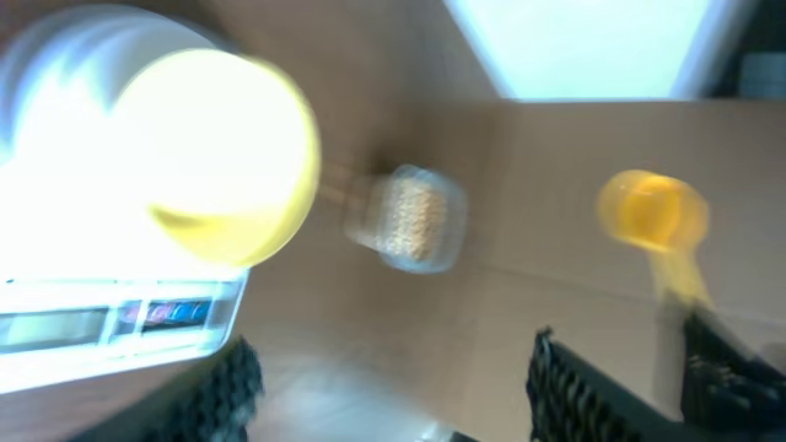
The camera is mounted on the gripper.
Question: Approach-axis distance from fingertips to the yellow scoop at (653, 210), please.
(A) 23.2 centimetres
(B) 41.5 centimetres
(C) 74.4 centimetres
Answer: (A) 23.2 centimetres

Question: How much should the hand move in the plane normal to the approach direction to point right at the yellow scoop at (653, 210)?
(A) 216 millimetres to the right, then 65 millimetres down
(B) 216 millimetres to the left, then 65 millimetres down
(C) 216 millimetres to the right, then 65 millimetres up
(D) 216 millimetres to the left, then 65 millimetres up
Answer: (A) 216 millimetres to the right, then 65 millimetres down

